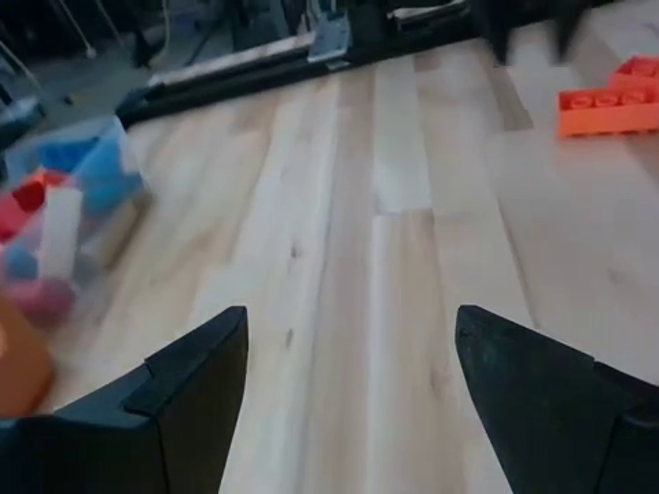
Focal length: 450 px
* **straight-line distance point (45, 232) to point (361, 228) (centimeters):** 25.1
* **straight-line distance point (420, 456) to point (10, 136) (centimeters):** 432.8
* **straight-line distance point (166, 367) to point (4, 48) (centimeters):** 487.6
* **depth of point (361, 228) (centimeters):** 33.0
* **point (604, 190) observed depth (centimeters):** 29.3
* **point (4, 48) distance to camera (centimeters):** 368.7
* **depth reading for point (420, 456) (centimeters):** 20.3
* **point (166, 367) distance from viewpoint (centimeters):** 7.1
